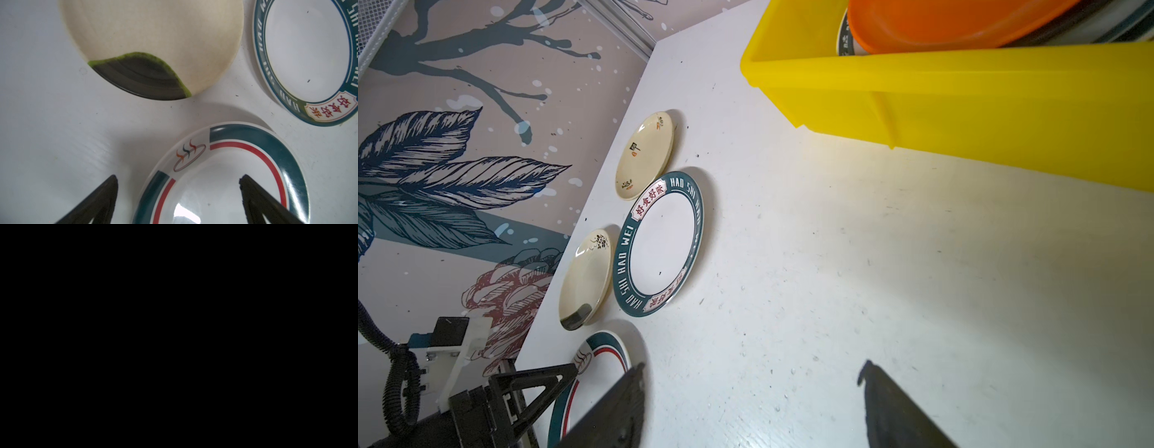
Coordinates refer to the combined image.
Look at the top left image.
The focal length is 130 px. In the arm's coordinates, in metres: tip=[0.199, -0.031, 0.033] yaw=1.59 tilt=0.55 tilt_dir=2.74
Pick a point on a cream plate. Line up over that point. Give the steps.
Cream plate: pixel (154, 29)
Going straight down, the gripper lands at: (174, 171)
Gap right in the image ~ -0.017 m
Gap up in the image ~ 0.120 m
Image right, in the arm's axes = (cos(yaw), sin(yaw)) = (cos(1.59), sin(1.59)) = (-0.019, 1.000)
Image up, in the arm's axes = (-sin(yaw), cos(yaw)) = (-1.000, -0.019)
Move = gap right * image right + gap up * image up = -0.017 * (-0.019, 1.000) + 0.120 * (-1.000, -0.019) = (-0.120, -0.019) m
Goal = tip + move = (0.199, -0.031) + (-0.120, -0.019) = (0.079, -0.050) m
Distance to move = sqrt((-0.120)**2 + (-0.019)**2) = 0.121 m
Lined up before moving (within 0.02 m)? 0.121 >= 0.02, so no
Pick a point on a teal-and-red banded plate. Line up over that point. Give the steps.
Teal-and-red banded plate: pixel (219, 186)
Going straight down, the gripper lands at: (174, 171)
Gap right in the image ~ 0.050 m
Gap up in the image ~ -0.024 m
Image right, in the arm's axes = (cos(yaw), sin(yaw)) = (cos(1.59), sin(1.59)) = (-0.019, 1.000)
Image up, in the arm's axes = (-sin(yaw), cos(yaw)) = (-1.000, -0.019)
Move = gap right * image right + gap up * image up = 0.050 * (-0.019, 1.000) + (-0.024) * (-1.000, -0.019) = (0.023, 0.050) m
Goal = tip + move = (0.199, -0.031) + (0.023, 0.050) = (0.222, 0.019) m
Distance to move = sqrt(0.023**2 + 0.050**2) = 0.055 m
Lined up before moving (within 0.02 m)? 0.055 >= 0.02, so no
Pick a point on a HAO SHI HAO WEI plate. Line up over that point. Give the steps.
HAO SHI HAO WEI plate: pixel (308, 48)
Going straight down, the gripper lands at: (174, 171)
Gap right in the image ~ 0.167 m
Gap up in the image ~ 0.121 m
Image right, in the arm's axes = (cos(yaw), sin(yaw)) = (cos(1.59), sin(1.59)) = (-0.019, 1.000)
Image up, in the arm's axes = (-sin(yaw), cos(yaw)) = (-1.000, -0.019)
Move = gap right * image right + gap up * image up = 0.167 * (-0.019, 1.000) + 0.121 * (-1.000, -0.019) = (-0.124, 0.165) m
Goal = tip + move = (0.199, -0.031) + (-0.124, 0.165) = (0.075, 0.134) m
Distance to move = sqrt((-0.124)**2 + 0.165**2) = 0.206 m
Lined up before moving (within 0.02 m)? 0.206 >= 0.02, so no
